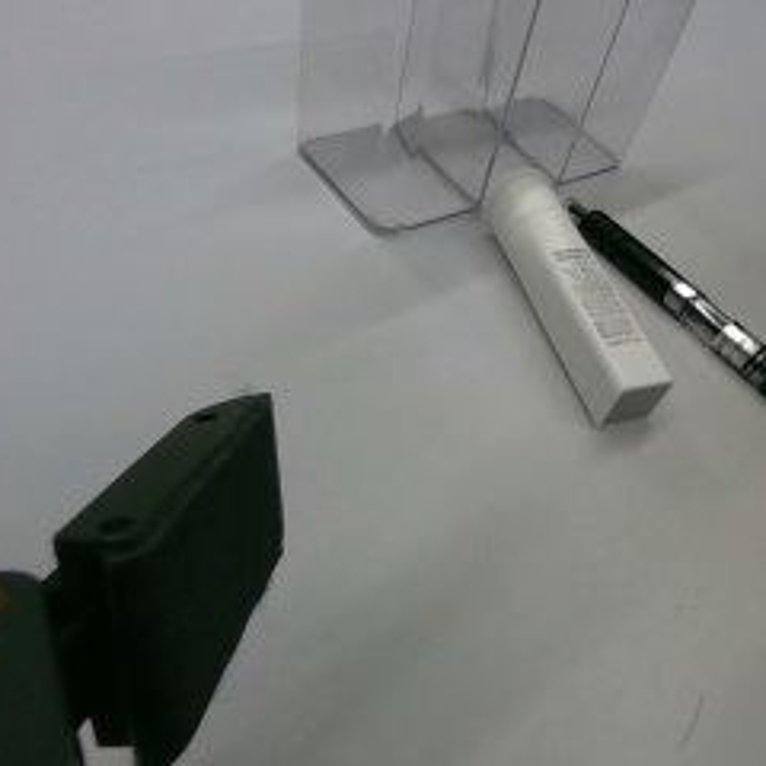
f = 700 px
Which half of the picture (right or left) would you mask so that the white tube at (614,371) disappears?

right

If you faced the camera, which of your ears, right or left, would be nearer to the white tube at (614,371)?

left

